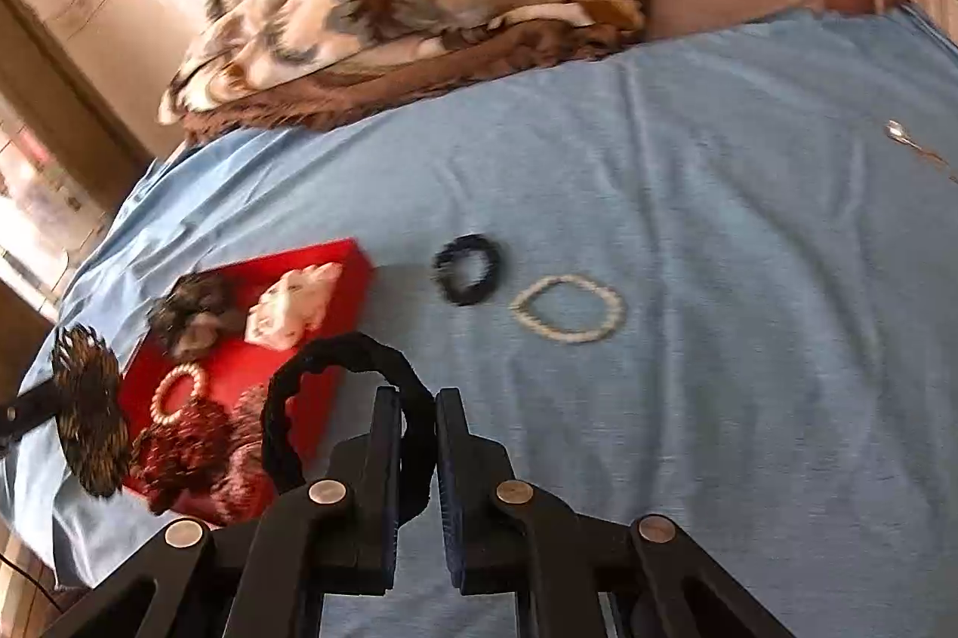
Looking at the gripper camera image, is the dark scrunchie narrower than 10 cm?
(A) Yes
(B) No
A
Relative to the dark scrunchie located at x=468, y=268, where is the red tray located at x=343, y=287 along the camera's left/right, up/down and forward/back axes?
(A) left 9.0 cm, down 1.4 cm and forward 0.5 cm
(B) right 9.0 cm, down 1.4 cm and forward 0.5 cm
A
